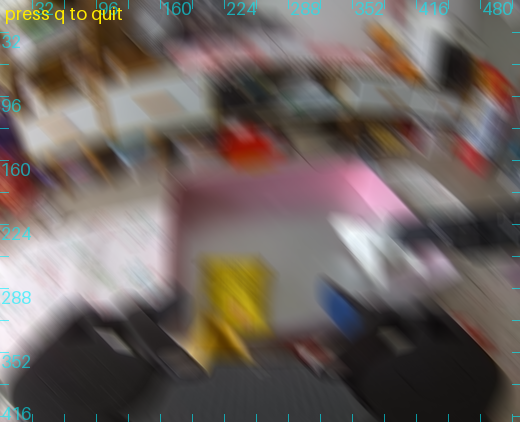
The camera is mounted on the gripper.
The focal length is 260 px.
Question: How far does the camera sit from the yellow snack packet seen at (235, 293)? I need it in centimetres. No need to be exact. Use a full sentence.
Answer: The yellow snack packet seen at (235, 293) sits 19 cm from the camera.

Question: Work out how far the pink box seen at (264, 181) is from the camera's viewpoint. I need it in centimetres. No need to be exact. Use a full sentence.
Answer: Seen from the camera, the pink box seen at (264, 181) lies at a depth of 31 cm.

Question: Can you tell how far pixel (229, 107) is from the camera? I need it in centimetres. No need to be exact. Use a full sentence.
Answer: From where the picture was taken, pixel (229, 107) is about 86 cm away.

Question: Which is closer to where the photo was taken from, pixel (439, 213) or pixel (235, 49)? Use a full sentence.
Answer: Of the two, pixel (439, 213) and pixel (235, 49), the one nearest the camera is pixel (439, 213).

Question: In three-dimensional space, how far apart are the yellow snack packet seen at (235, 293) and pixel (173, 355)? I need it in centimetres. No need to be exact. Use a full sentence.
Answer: The yellow snack packet seen at (235, 293) and pixel (173, 355) sit about 13 cm from each other.

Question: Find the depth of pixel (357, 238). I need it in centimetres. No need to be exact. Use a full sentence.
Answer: From the viewpoint of this photo, pixel (357, 238) is 22 cm away.

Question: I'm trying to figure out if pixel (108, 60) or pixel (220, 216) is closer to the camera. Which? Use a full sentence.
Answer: Of the two, pixel (108, 60) and pixel (220, 216), the one nearest the camera is pixel (220, 216).

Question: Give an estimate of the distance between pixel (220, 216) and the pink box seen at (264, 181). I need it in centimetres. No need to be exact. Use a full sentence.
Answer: In the real scene, pixel (220, 216) and the pink box seen at (264, 181) are separated by 7 cm, point to point.

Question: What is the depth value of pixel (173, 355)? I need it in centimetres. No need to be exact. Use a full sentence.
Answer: The distance between the lens and pixel (173, 355) is 6 cm.

